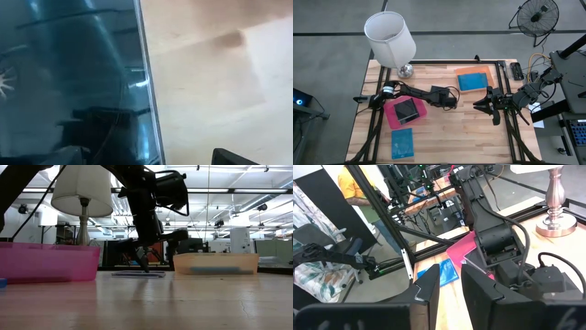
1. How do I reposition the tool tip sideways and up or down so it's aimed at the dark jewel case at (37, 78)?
2.1 inches to the left / 1.3 inches up
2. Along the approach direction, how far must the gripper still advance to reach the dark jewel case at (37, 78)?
About 0.8 inches
